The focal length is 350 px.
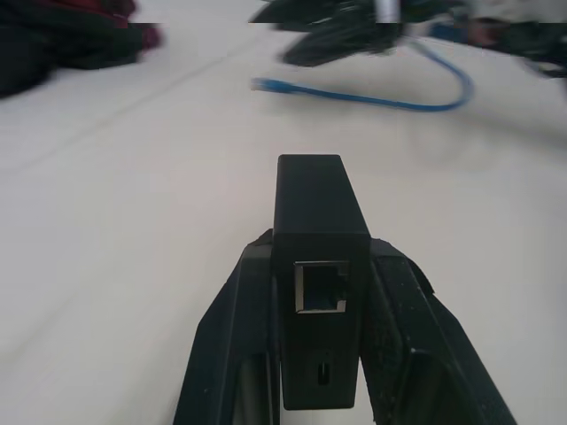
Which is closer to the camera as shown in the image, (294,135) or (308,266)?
(308,266)

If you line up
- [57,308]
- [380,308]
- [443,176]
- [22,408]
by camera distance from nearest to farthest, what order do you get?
[380,308] → [22,408] → [57,308] → [443,176]

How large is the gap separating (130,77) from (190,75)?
0.06m

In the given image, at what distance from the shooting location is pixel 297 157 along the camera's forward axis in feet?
0.34

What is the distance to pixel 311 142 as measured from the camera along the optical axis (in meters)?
0.27

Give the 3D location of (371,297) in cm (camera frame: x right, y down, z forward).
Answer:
(1.8, 1.7, 7.2)

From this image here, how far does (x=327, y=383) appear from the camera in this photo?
0.08 metres

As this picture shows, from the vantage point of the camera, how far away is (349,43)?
252mm

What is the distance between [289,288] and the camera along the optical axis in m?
0.07

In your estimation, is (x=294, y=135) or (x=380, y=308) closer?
(x=380, y=308)

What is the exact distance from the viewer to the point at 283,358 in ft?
0.26

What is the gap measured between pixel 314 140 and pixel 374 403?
22.6 cm

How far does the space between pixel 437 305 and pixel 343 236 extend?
0.02m

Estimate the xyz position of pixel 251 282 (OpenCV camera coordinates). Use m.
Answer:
(-0.006, 0.013, 0.070)

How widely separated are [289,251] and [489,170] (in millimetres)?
266

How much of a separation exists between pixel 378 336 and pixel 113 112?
0.28 m

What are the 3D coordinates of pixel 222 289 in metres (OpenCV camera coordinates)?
(-0.013, 0.016, 0.073)

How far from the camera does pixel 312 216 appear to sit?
0.08 m

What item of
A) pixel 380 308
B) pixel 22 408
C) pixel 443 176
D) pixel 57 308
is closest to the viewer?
pixel 380 308

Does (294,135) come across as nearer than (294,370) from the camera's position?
No

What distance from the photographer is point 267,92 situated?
32.9 centimetres

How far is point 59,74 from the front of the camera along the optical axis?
0.32 metres
